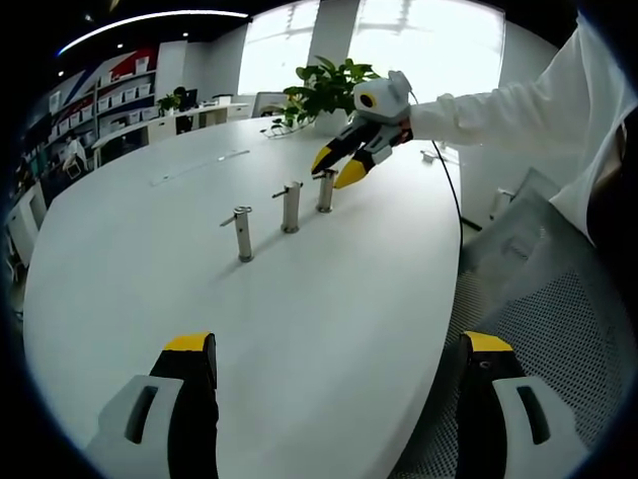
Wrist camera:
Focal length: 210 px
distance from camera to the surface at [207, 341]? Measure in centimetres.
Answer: 8.5 centimetres.
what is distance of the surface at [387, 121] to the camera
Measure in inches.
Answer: 10.5 inches.
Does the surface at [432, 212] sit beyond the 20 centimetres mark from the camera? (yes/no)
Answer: Yes.
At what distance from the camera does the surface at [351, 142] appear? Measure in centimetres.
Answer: 30.5 centimetres.
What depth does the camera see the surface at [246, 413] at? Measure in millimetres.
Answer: 112 millimetres.
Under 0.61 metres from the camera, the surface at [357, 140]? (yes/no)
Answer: Yes.
